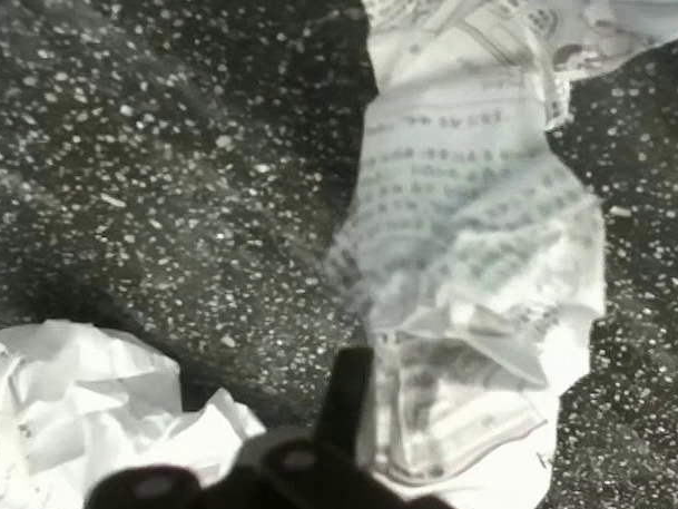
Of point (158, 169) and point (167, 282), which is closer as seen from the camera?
point (158, 169)

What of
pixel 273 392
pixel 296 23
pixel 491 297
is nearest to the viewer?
pixel 491 297

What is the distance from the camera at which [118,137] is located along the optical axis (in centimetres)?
22.6

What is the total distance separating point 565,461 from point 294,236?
13.7 cm

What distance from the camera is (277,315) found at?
0.268m

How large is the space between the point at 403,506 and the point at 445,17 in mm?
106

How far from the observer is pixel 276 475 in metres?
0.113

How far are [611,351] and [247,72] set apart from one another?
0.136m

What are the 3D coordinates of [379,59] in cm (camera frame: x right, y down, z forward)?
(0.9, -4.2, 17.6)

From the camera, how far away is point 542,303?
13.7cm

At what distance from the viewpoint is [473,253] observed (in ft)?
0.442

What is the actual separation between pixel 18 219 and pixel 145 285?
0.135 ft

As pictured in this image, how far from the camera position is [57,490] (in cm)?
23.6

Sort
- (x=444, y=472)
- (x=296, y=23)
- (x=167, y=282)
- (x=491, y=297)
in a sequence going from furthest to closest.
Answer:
(x=167, y=282)
(x=296, y=23)
(x=444, y=472)
(x=491, y=297)

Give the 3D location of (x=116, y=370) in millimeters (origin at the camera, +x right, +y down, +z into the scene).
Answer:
(-67, 35, 258)

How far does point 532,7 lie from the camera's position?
0.162 meters

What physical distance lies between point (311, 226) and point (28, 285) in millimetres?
105

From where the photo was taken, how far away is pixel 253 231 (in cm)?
24.2

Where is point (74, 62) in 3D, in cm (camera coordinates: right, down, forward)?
(-6.4, -4.7, 21.1)

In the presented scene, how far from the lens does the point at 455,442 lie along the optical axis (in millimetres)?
155

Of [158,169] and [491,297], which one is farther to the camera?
[158,169]

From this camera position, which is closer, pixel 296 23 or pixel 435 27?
pixel 435 27

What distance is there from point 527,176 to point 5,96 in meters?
0.147
